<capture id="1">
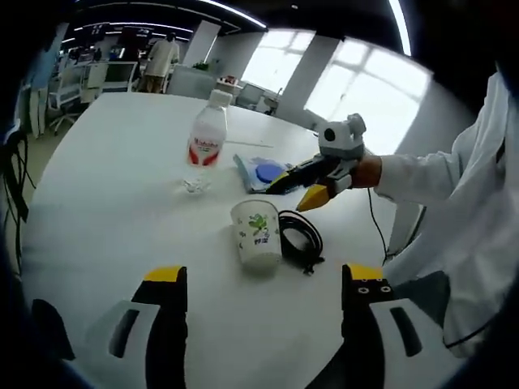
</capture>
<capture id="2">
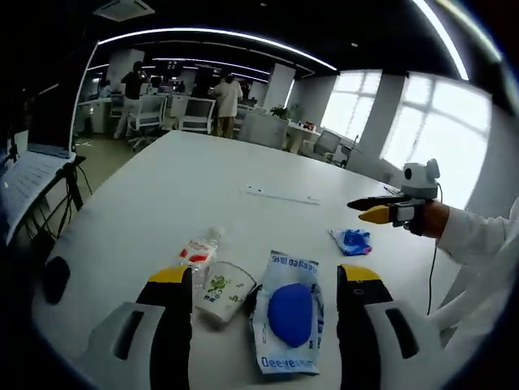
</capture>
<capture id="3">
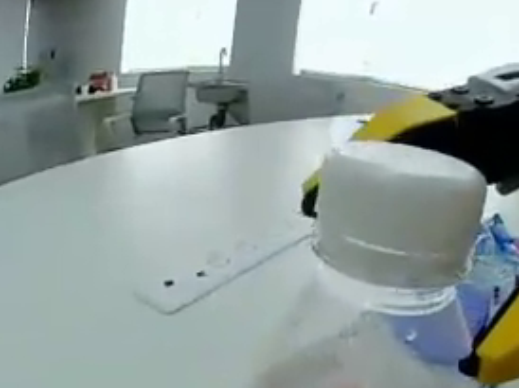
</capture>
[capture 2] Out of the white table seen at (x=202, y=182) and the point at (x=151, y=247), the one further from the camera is the white table seen at (x=202, y=182).
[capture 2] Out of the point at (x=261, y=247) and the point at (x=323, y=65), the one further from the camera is the point at (x=323, y=65).
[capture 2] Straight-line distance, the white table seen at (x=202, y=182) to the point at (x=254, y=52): 564.0 cm.
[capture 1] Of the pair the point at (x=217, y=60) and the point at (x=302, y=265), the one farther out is the point at (x=217, y=60).
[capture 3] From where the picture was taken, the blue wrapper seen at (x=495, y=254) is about 36.1 cm away.
